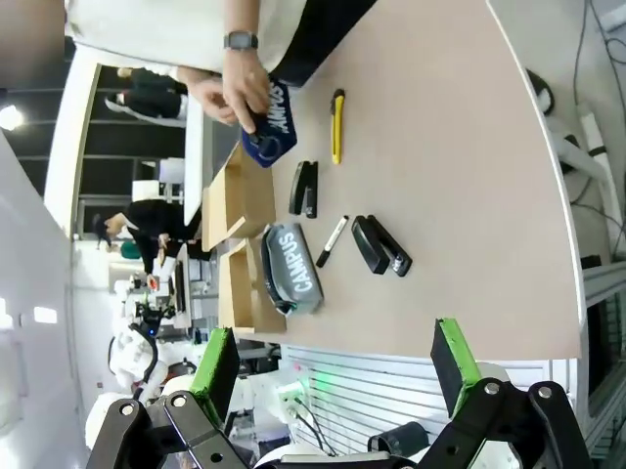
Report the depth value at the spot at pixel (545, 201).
Seen from the camera, the spot at pixel (545, 201) lies at a depth of 311 mm.
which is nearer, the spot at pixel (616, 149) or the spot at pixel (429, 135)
Looking at the spot at pixel (616, 149) and the spot at pixel (429, 135), the camera sits closer to the spot at pixel (429, 135).
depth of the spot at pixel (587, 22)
From where the picture was taken, the spot at pixel (587, 22) is about 855 mm away.
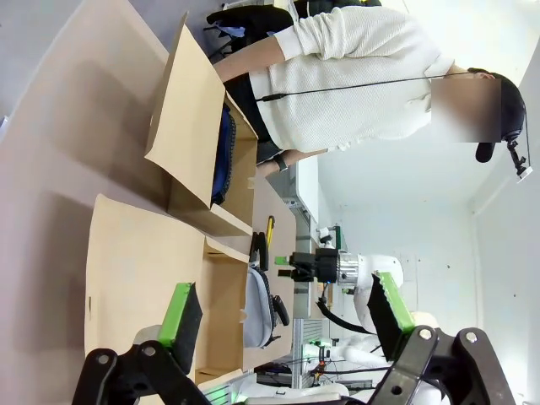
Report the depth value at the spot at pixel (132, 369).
Seen from the camera, the spot at pixel (132, 369) lies at a depth of 87 mm.
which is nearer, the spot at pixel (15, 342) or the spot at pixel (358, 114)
Looking at the spot at pixel (15, 342) and the spot at pixel (358, 114), the camera sits closer to the spot at pixel (15, 342).
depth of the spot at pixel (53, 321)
From where the picture was taken, the spot at pixel (53, 321) is about 296 mm away.
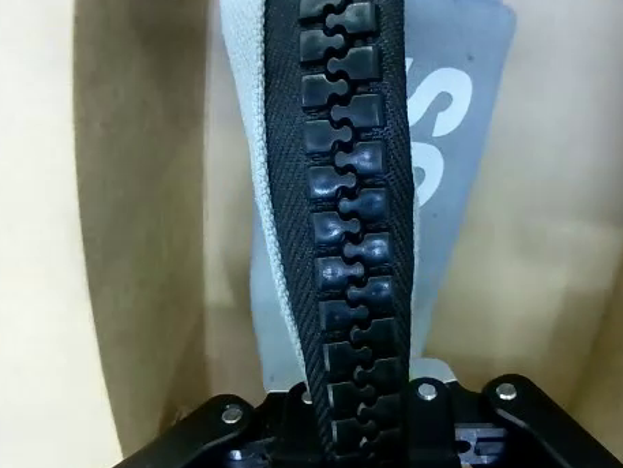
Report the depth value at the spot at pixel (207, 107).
Seen from the camera, the spot at pixel (207, 107) lies at a depth of 189 mm.
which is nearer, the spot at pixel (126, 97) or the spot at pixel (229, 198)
Looking at the spot at pixel (126, 97) and the spot at pixel (229, 198), the camera sits closer to the spot at pixel (126, 97).
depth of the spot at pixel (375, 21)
From where the picture was taken, the spot at pixel (375, 21) is about 67 mm away.
